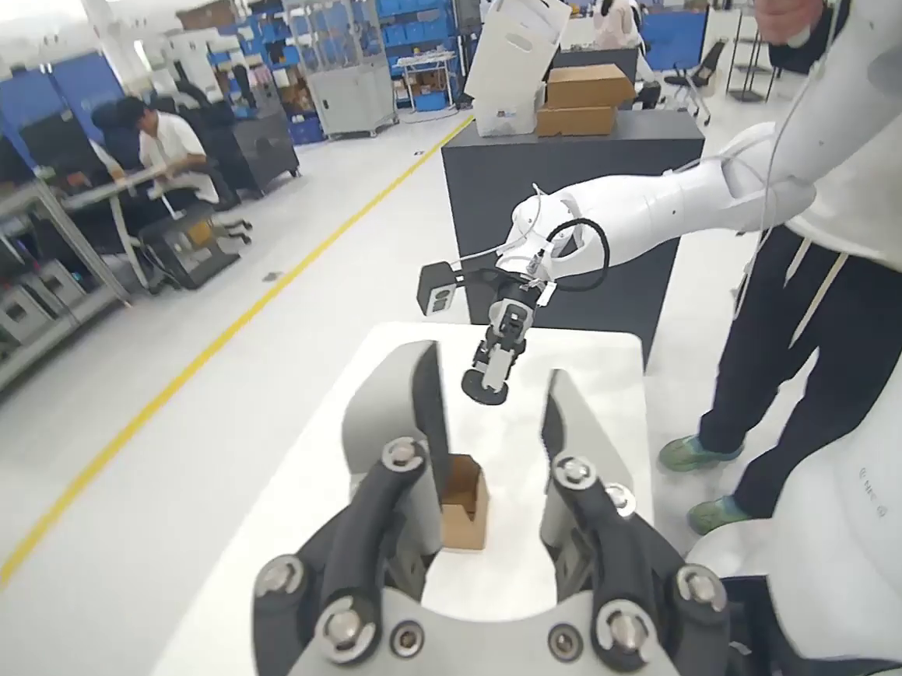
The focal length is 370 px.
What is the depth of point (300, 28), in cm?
462.5
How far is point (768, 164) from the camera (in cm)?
41.7
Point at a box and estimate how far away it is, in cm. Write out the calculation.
Location: (572, 86)
Opposite edges: (547, 87), (633, 84)
Span in the image = sqrt((633 - 547)^2 + (87 - 84)^2) = 86 px
Real span ≈ 22.9 cm
Distance from the camera = focal length * real span / span in the image = 370 * 22.9 / 86 = 98.5 cm
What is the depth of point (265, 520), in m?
0.564
